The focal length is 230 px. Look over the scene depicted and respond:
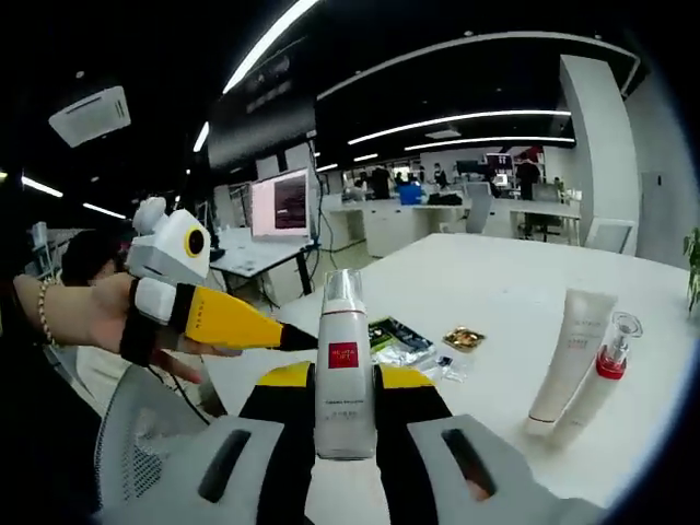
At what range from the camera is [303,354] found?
1.340 feet

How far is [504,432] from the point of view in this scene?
173 mm

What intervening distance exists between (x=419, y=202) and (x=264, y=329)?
2.81 metres

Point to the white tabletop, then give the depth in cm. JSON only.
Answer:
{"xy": [503, 295], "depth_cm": 47.1}

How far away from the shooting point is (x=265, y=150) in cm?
62.2

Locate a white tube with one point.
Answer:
[570, 356]

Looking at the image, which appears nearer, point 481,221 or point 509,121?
point 481,221

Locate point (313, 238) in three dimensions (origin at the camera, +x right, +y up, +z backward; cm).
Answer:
(-10.5, 7.9, -73.4)

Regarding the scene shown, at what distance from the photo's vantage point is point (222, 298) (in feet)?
0.38

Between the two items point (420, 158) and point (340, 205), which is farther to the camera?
point (420, 158)

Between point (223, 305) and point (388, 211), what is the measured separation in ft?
9.33

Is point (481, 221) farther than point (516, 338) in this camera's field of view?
Yes

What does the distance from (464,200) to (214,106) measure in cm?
259.7

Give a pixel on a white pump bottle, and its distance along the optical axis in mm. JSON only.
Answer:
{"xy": [345, 366], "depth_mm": 103}

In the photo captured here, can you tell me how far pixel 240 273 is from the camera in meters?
0.56

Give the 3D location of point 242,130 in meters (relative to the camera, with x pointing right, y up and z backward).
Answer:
(-0.360, 0.461, -0.648)

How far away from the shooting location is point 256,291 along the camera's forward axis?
2329mm

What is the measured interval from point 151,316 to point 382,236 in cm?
301.0

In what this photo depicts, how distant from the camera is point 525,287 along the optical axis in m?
0.48

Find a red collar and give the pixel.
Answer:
[605, 366]

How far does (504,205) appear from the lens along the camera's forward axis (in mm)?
2116
